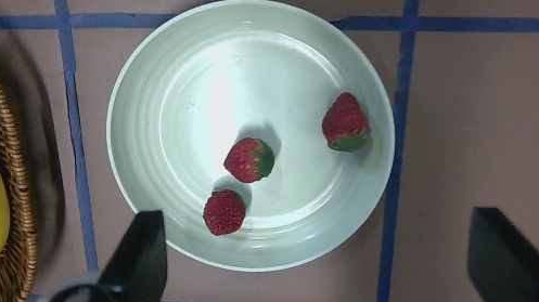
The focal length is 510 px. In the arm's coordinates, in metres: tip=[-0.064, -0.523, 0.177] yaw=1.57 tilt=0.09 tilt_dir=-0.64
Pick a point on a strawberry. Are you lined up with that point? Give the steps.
Strawberry: pixel (344, 125)
Spot straight below the gripper: (318, 79)
Error right in the picture: about 0.016 m
Error up in the picture: about -0.024 m
Picture right, in the arm's axes = (cos(yaw), sin(yaw)) = (cos(1.57), sin(1.57)) = (0.001, 1.000)
Picture up, in the arm's axes = (-sin(yaw), cos(yaw)) = (-1.000, 0.001)
Move = error right * picture right + error up * picture up = 0.016 * (0.001, 1.000) + (-0.024) * (-1.000, 0.001) = (0.024, 0.016) m
Goal = tip + move = (-0.064, -0.523) + (0.024, 0.016) = (-0.040, -0.507) m
Distance to move = sqrt(0.024^2 + 0.016^2) = 0.029 m
Lined up (within 0.02 m)? 0.029 >= 0.02, so no
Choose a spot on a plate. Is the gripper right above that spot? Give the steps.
Plate: pixel (233, 70)
Spot straight below the gripper: (318, 79)
Error right in the picture: about -0.058 m
Error up in the picture: about 0.007 m
Picture right, in the arm's axes = (cos(yaw), sin(yaw)) = (cos(1.57), sin(1.57)) = (0.001, 1.000)
Picture up, in the arm's axes = (-sin(yaw), cos(yaw)) = (-1.000, 0.001)
Move = error right * picture right + error up * picture up = -0.058 * (0.001, 1.000) + 0.007 * (-1.000, 0.001) = (-0.007, -0.058) m
Goal = tip + move = (-0.064, -0.523) + (-0.007, -0.058) = (-0.071, -0.581) m
Distance to move = sqrt((-0.007)^2 + (-0.058)^2) = 0.058 m
Lined up (within 0.02 m)? 0.058 >= 0.02, so no
